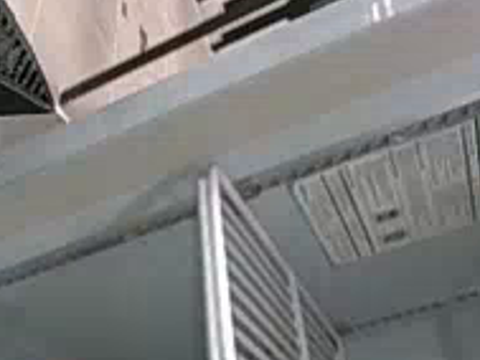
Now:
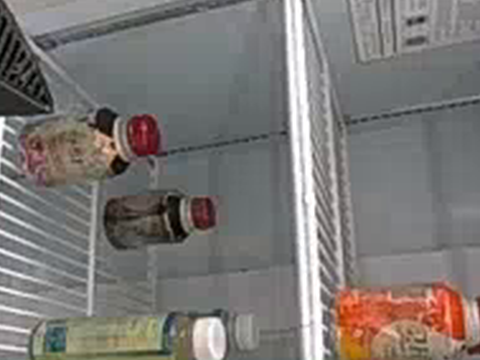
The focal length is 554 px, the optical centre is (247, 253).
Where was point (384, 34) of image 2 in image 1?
[354, 234]
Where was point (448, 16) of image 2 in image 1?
[424, 206]
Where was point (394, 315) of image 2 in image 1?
out of view
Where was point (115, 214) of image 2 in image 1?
out of view
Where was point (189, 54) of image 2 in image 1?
[131, 285]
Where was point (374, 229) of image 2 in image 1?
out of view
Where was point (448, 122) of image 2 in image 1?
[462, 317]
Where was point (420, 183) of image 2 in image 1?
out of view
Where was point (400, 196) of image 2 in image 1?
out of view
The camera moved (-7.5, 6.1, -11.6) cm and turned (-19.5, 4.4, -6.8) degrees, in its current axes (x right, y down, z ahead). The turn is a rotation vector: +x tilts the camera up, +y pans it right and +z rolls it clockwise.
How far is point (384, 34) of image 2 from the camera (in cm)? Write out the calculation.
Match in image 1: (354, 234)
Lens distortion: small
With the camera's turn undone = (354, 234) rotated by (19.5, -4.4, 6.8) degrees = (329, 49)
Disparity in x = 329 - 384 = -55 px
Pixels from centre = 329 - 247 = 82 px
Depth = (focal length · move right - pixels from centre · move ahead) / disparity = (554 · (-7.5) - 82 · (-11.6)) / (-55) = (-4155 - (-951.2)) / (-55) = -3203.8 / (-55) = 58.3 cm
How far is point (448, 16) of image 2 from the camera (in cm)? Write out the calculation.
Match in image 1: (424, 206)
Lens distortion: small
With the camera's turn undone = (424, 206) rotated by (19.5, -4.4, 6.8) degrees = (407, 27)
Disparity in x = 407 - 448 = -41 px
Pixels from centre = 407 - 247 = 160 px
Depth = (focal length · move right - pixels from centre · move ahead) / disparity = (554 · (-7.5) - 160 · (-11.6)) / (-41) = (-4155 - (-1856)) / (-41) = -2299 / (-41) = 56.1 cm
